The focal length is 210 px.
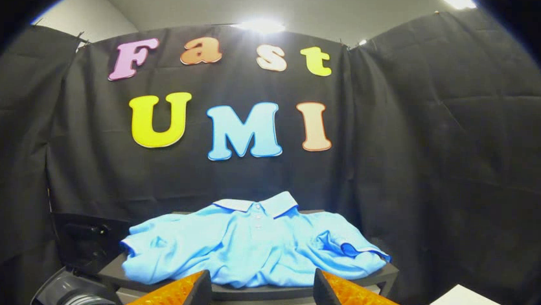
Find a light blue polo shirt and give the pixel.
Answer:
(250, 244)

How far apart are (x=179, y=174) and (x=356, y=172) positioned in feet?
3.141

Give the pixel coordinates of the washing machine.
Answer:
[69,300]

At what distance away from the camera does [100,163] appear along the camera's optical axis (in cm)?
78.2

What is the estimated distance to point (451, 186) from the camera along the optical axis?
0.721m

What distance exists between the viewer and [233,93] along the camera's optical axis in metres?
1.036

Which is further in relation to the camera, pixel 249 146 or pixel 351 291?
pixel 249 146

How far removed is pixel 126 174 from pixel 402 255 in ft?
4.844

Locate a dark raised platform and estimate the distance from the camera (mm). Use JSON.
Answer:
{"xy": [295, 291], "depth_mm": 169}

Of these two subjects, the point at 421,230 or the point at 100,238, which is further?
the point at 421,230

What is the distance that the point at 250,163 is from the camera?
1.017 metres

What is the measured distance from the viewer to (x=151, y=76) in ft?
3.127

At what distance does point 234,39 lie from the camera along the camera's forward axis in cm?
108.8

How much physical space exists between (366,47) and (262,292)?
1660 millimetres

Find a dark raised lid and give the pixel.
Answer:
(85, 241)

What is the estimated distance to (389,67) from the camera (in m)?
1.090

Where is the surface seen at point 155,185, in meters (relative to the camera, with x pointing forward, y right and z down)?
(0.888, -0.546, 0.158)

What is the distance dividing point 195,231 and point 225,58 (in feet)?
3.598

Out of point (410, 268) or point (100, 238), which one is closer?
point (100, 238)

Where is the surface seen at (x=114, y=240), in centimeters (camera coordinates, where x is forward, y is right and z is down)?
(36.1, -37.7, 21.6)

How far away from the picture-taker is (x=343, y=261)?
0.606 feet
